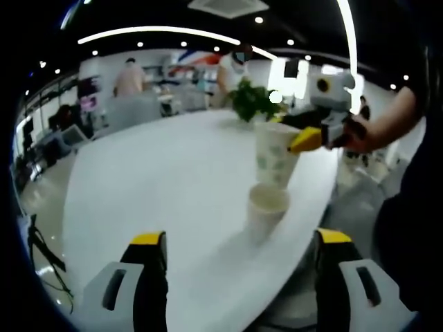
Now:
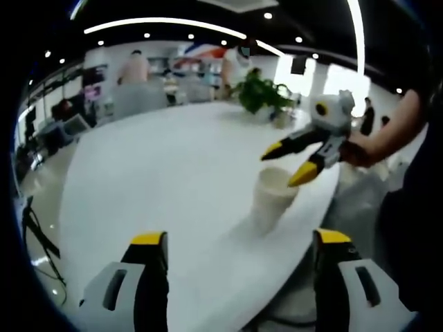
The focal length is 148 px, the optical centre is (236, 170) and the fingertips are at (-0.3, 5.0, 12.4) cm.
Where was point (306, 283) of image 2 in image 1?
[303, 287]
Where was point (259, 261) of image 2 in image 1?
[256, 269]
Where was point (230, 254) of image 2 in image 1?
[227, 264]
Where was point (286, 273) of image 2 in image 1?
[284, 278]
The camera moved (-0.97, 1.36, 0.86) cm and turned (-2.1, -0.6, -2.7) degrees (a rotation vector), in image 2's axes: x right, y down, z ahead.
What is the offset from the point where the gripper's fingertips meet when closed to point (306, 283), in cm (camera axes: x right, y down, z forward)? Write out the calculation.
In image 1: (303, 287)
Lens distortion: too large to triangulate
Depth ≈ 17.9 cm
Right of the camera ≈ 12.1 cm
Down from the camera ≈ 19.7 cm
From the fingertips = (right, down, depth) − fingertips = (12.1, 19.7, 17.9) − (-0.3, 5.0, 12.4) = (12.4, 14.7, 5.5) cm
Would the fingertips close on that exact spot? no
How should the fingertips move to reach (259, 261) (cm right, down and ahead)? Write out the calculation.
In image 1: (256, 269)
Lens distortion: too large to triangulate
Depth ≈ 22.2 cm
Right of the camera ≈ 4.1 cm
Down from the camera ≈ 16.0 cm
From the fingertips = (right, down, depth) − fingertips = (4.1, 16.0, 22.2) − (-0.3, 5.0, 12.4) = (4.4, 11.0, 9.8) cm
Would the fingertips close on that exact spot? no
